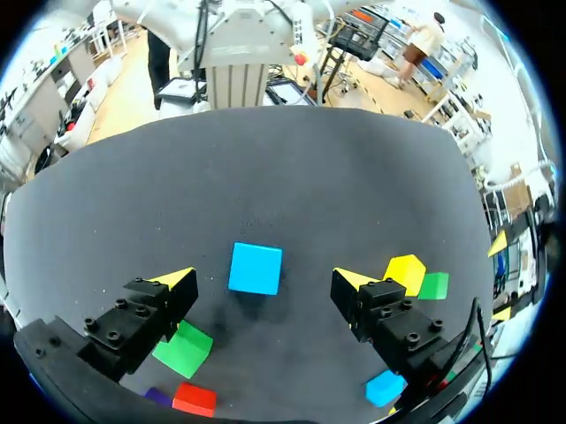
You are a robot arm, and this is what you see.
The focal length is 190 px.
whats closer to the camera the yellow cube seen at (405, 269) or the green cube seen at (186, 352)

the green cube

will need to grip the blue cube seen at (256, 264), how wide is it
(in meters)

0.029 m

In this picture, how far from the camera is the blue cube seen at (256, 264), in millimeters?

108 mm

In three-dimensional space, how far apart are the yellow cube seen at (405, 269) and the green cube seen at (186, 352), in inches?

7.2 in

